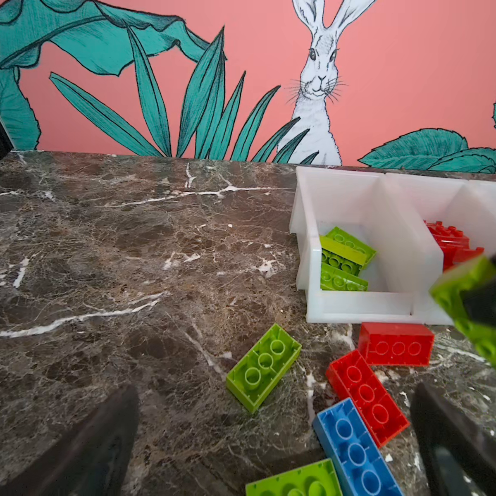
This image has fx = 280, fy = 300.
Q1. Find the left/right offset of the blue brick seen at (344, 436) relative to the tips of the gripper.
A1. right 57 millimeters

Q2. How far must the fingertips go to be at the green brick seen at (259, 370)?
A2. 154 millimeters

Q3. What's the approach distance from the fingertips to the blue brick seen at (344, 436)?
A3. 64 millimeters

